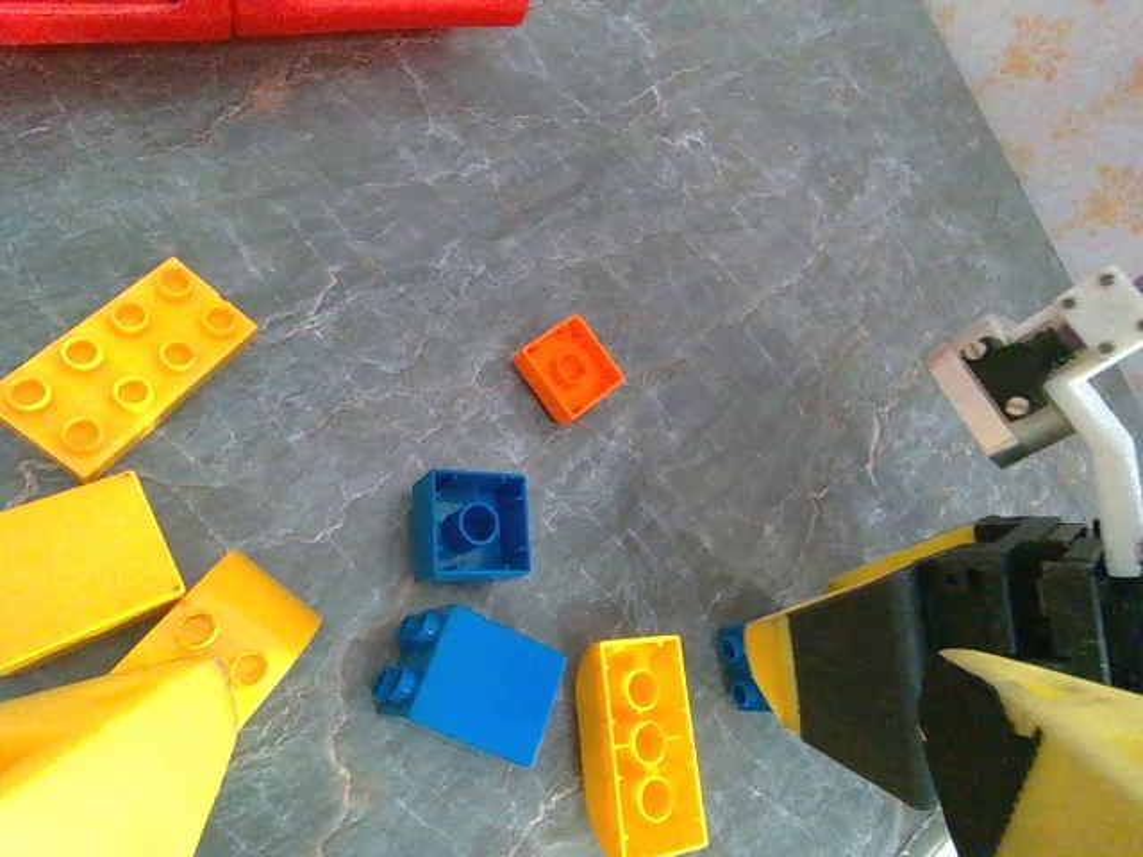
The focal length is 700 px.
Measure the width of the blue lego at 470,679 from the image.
Close to 3.1cm.
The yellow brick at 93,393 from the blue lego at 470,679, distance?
Approximately 12.6cm.
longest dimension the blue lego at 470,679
It measures roughly 4.5cm.
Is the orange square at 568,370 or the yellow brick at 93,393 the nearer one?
The yellow brick is closest.
